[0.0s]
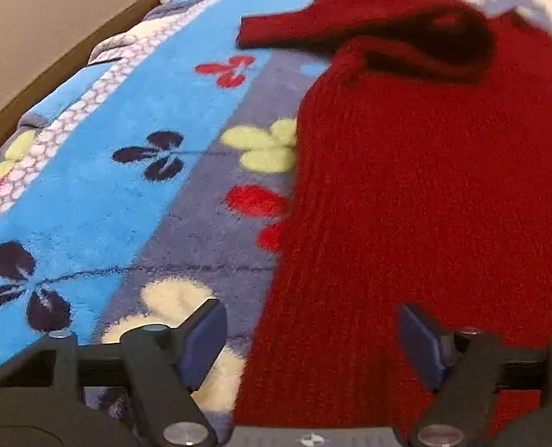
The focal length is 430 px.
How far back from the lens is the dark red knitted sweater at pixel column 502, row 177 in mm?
About 268 mm.
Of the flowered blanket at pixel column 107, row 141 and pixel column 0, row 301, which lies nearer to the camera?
Pixel column 0, row 301 is closer to the camera.
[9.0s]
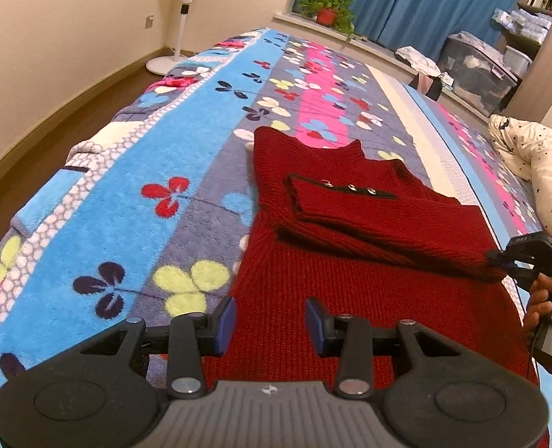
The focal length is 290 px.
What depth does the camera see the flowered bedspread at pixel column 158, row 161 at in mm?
Close to 338 mm.
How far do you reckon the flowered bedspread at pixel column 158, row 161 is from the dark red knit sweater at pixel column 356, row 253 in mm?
About 271 mm.
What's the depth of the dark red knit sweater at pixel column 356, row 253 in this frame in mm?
It's about 320 mm away.
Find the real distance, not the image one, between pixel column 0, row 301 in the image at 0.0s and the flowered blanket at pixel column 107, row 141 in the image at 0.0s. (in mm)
Roughly 144 mm.
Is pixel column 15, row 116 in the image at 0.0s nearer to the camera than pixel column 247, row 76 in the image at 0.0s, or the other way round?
It looks like pixel column 247, row 76 in the image at 0.0s is nearer.
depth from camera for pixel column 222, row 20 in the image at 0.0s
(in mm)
It's 460 mm away.
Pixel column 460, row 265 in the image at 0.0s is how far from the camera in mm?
Looks like 217 mm.
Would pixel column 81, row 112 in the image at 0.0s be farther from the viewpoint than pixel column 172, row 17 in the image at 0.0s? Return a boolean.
False
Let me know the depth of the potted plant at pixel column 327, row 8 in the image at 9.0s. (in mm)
Depth: 1604 mm.
